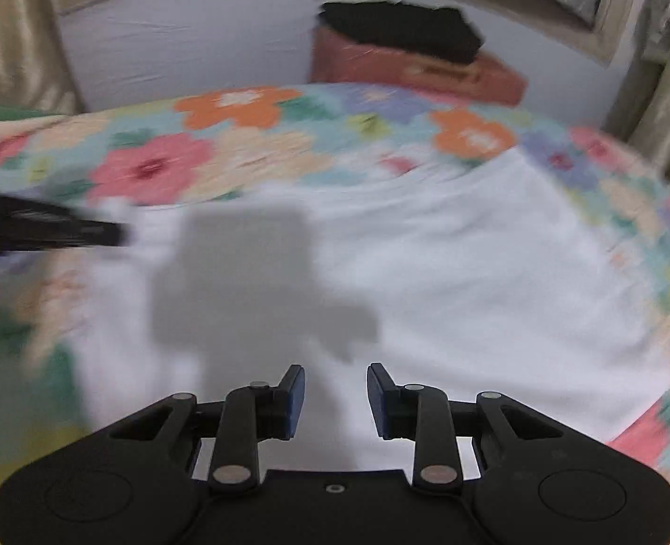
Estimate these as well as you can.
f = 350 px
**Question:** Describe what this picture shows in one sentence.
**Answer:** A black gripper is held above a white cloth spread on a colourful floral fabric, with a reddish case topped by something black in the background.

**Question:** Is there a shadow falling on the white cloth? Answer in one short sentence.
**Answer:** Yes, a grey shadow falls on the white cloth.

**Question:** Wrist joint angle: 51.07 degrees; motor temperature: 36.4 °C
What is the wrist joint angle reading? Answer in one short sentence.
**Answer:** The wrist joint angle is 51.07 degrees.

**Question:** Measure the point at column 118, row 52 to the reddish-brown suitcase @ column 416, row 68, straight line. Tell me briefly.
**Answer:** Best guess: 754 mm.

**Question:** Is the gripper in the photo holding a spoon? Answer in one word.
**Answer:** No

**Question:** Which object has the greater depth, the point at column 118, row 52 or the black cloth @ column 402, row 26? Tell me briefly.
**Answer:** The point at column 118, row 52 sits farther back.

